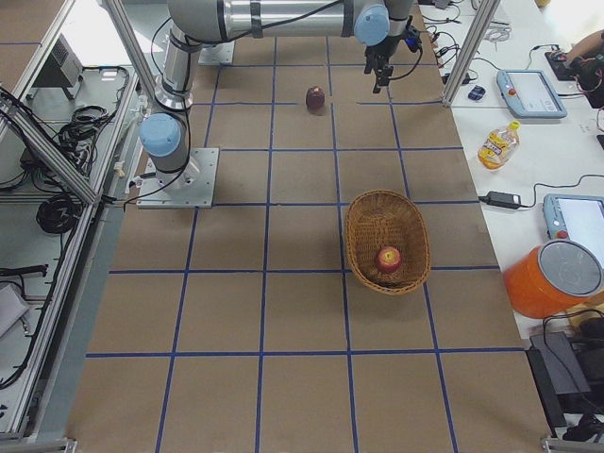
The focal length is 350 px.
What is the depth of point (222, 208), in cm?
118.2
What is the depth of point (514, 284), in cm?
101.8
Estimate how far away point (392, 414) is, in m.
0.871
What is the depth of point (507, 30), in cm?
176.8
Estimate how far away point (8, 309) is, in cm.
160.0
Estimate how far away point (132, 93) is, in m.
2.430
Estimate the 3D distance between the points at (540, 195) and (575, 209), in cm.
11.5
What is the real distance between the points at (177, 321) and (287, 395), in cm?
36.9
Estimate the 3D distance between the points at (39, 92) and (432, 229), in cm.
273.2
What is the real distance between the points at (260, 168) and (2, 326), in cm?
141.3
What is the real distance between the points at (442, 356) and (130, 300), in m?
0.894
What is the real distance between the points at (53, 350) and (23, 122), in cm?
109.0
